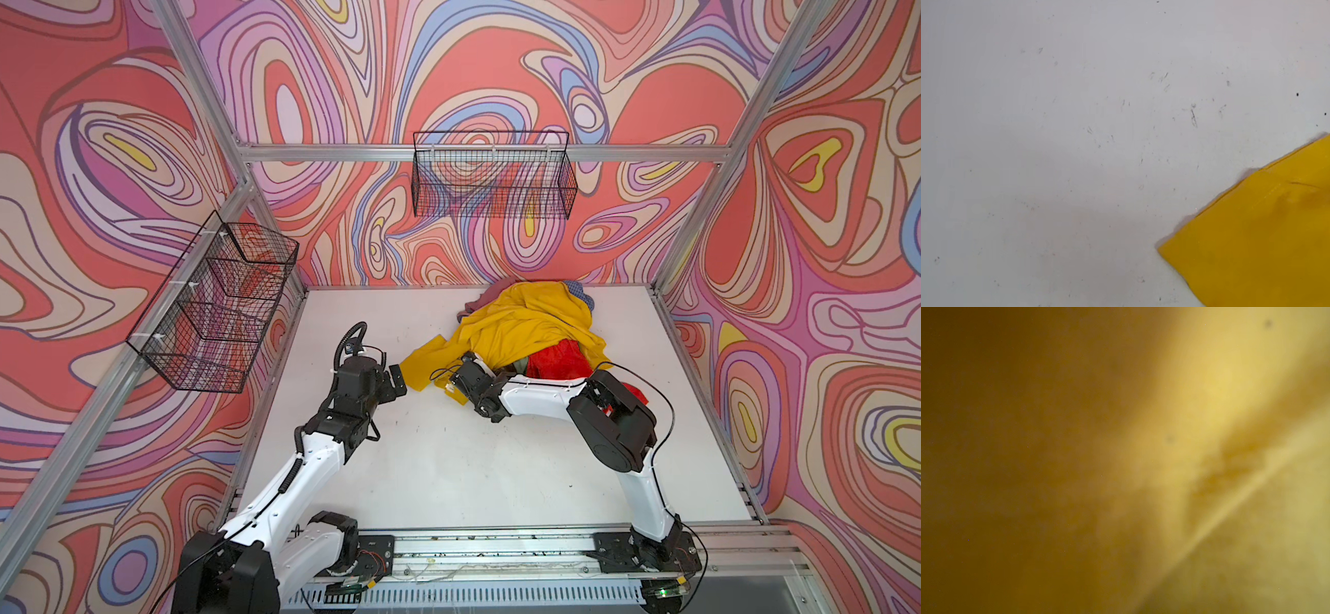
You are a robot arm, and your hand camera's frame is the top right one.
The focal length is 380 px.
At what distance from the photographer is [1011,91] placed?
0.318 metres

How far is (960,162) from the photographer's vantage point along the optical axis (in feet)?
0.931

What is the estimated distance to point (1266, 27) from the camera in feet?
1.258

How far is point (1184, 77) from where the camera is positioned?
13.37 inches

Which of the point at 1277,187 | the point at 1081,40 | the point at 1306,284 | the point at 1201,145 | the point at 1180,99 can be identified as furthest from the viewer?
the point at 1081,40

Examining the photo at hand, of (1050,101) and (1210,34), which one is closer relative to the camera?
(1050,101)

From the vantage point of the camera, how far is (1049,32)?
35.3 cm

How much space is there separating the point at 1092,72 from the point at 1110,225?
0.428 ft

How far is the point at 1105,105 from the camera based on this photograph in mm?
318

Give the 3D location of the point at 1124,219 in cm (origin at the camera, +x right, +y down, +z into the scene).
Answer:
(0.1, 4.5, 26.8)

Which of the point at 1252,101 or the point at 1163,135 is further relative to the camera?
the point at 1252,101

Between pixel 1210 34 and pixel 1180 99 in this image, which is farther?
pixel 1210 34

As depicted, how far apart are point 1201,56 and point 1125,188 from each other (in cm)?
15.0

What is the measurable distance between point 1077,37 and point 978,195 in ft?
0.517

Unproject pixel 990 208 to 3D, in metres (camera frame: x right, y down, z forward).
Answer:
(-0.088, 0.036, 0.267)

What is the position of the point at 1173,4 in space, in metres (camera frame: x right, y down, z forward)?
(0.052, -0.136, 0.387)

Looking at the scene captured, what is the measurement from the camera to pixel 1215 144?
12.04 inches

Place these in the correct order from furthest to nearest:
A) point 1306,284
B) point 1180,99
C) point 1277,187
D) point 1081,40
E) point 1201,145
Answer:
point 1081,40, point 1180,99, point 1201,145, point 1277,187, point 1306,284

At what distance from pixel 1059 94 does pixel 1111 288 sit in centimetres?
15.2

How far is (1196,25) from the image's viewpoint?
0.376 meters

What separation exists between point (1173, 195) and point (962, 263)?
0.145m

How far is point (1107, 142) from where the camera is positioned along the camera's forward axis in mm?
300

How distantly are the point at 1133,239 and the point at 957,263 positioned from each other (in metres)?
0.110
